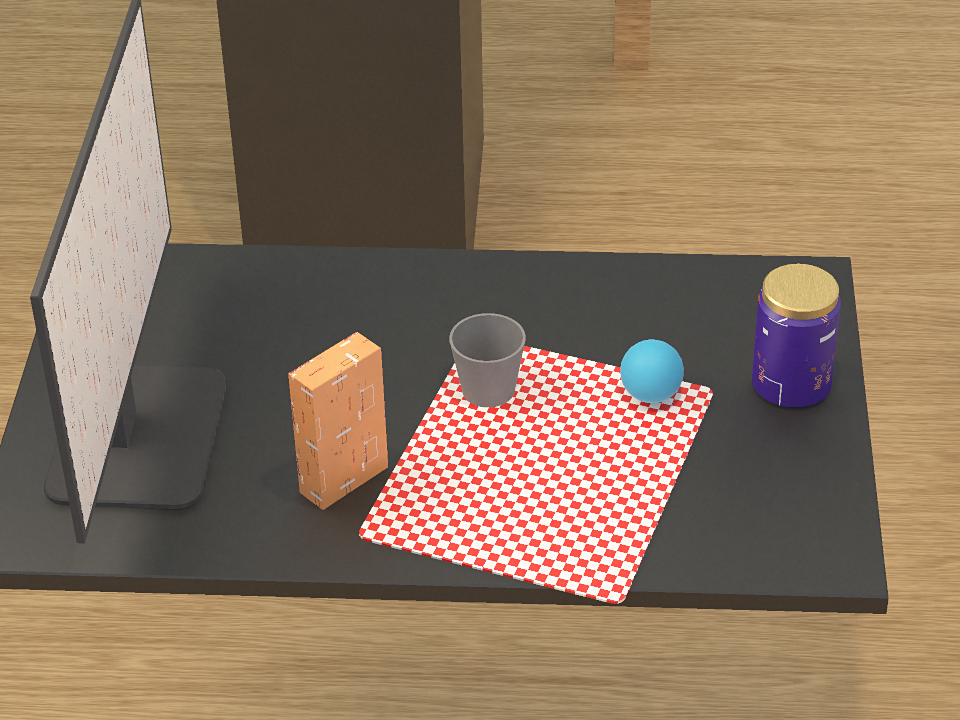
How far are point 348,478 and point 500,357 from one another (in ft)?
0.806

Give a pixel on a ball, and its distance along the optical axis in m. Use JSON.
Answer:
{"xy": [651, 371], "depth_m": 2.438}

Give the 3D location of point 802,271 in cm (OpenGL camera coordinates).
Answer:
(34.9, 9.6, -243.5)

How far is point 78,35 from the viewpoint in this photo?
463.9cm

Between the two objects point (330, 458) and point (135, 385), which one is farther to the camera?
point (135, 385)

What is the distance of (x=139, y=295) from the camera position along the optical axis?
7.957 feet

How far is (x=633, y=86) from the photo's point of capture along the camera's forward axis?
4.463 m

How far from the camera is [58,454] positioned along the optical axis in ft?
7.968

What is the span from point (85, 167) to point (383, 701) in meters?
1.322

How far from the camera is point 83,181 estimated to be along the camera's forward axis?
215.8cm

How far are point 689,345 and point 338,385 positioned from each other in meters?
0.473

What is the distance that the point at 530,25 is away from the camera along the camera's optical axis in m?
4.638

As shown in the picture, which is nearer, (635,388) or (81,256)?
(81,256)

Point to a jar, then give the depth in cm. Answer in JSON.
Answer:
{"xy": [796, 335], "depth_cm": 240.5}

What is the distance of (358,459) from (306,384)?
0.462ft

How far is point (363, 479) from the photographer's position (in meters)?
2.396

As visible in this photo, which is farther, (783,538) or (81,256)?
(783,538)

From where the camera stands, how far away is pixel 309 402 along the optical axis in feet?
7.469

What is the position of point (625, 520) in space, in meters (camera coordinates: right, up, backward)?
(0.152, -0.167, -2.348)
